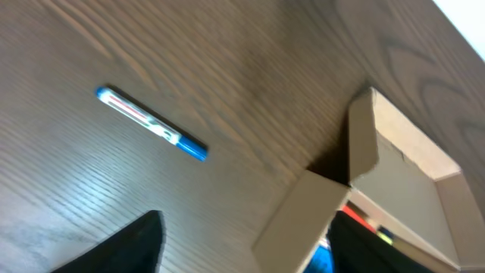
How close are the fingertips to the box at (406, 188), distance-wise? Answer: ~304 mm
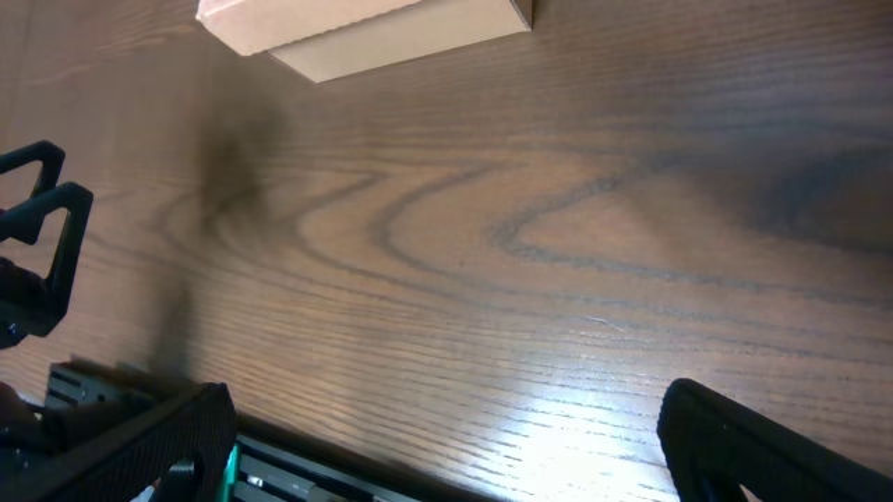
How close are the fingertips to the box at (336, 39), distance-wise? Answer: ~286 mm
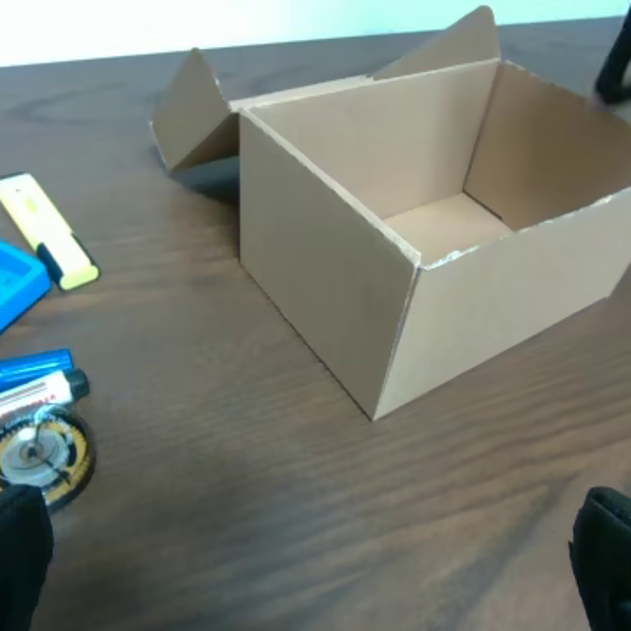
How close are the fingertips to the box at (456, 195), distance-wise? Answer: ~374 mm
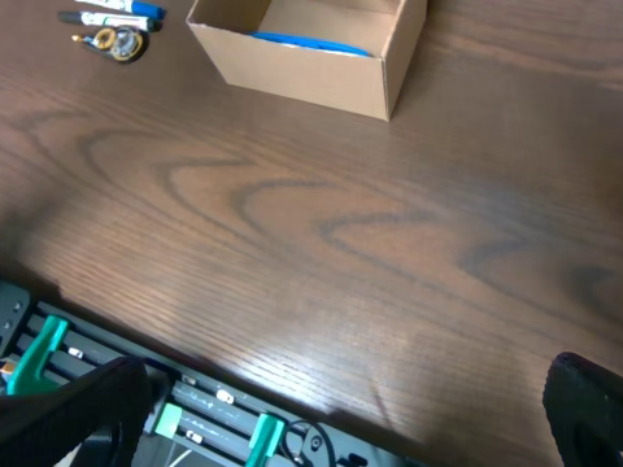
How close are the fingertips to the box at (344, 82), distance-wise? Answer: ~344 mm
